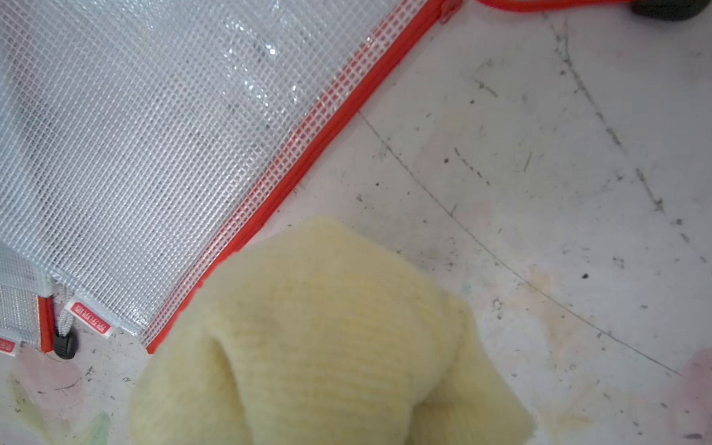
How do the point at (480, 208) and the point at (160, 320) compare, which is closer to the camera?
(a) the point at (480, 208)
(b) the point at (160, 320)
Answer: (a) the point at (480, 208)
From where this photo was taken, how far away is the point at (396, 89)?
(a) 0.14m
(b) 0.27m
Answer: (a) 0.14m
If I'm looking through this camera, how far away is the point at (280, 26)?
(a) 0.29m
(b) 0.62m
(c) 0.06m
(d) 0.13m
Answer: (d) 0.13m
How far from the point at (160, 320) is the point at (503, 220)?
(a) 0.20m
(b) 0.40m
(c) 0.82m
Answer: (a) 0.20m
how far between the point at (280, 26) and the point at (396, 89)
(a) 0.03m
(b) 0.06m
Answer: (b) 0.06m
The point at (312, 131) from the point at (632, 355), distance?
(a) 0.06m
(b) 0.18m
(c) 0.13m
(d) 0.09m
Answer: (b) 0.18m
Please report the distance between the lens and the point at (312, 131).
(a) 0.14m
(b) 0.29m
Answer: (a) 0.14m
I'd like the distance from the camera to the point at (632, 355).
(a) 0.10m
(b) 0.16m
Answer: (b) 0.16m
